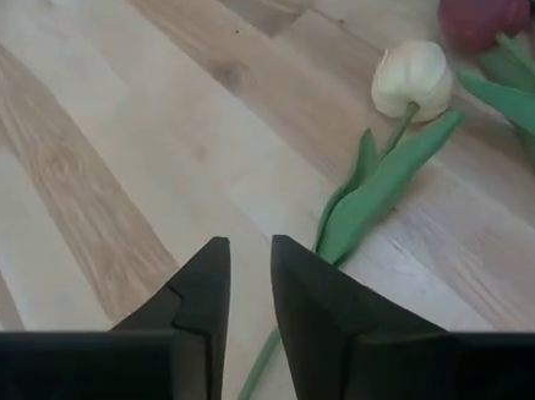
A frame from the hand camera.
After spinning the image half a turn, is the dark maroon tulip @ (x=481, y=5) on the right-hand side?
Answer: no
During a left-to-right gripper sweep in the camera's view, is the cream tulip @ (x=411, y=78) reached after or before the gripper's present spot?
Answer: after
If the left side of the image is trimmed away right up to the gripper, is the dark maroon tulip @ (x=481, y=5) removed?
Answer: no
